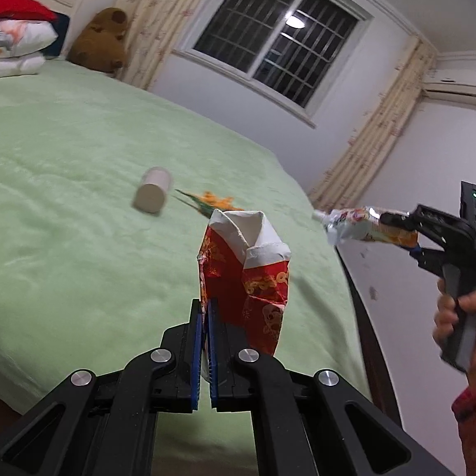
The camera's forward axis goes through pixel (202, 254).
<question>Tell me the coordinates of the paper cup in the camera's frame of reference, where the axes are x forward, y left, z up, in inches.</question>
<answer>(13.7, 2.9, 3.1)</answer>
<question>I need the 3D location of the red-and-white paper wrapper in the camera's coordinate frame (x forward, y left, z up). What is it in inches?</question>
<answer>(4.5, -0.7, -0.5)</answer>
